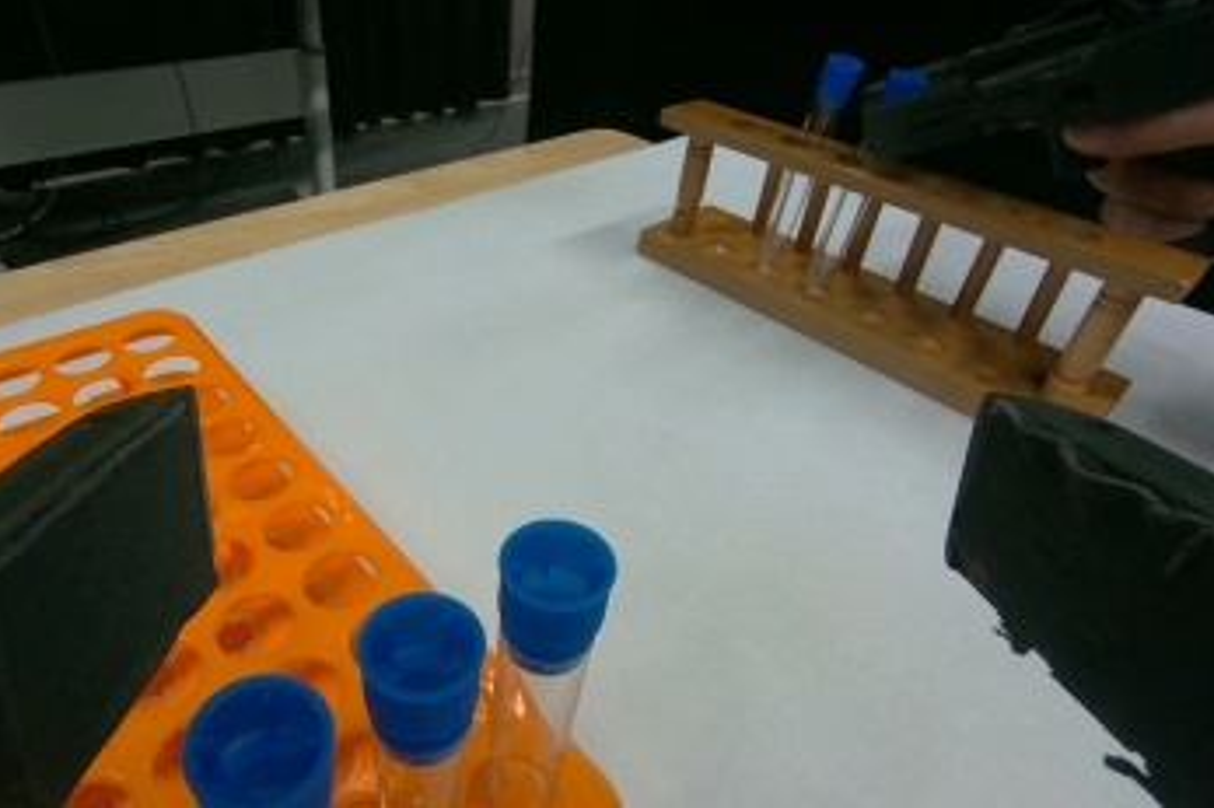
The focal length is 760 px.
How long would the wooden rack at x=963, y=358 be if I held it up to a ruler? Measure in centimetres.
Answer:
21.5cm
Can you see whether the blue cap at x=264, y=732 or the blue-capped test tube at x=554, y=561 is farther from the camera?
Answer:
The blue-capped test tube
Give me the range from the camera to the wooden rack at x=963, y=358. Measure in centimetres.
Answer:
35.3cm
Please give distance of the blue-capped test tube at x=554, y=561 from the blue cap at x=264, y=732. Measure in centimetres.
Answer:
4.4cm
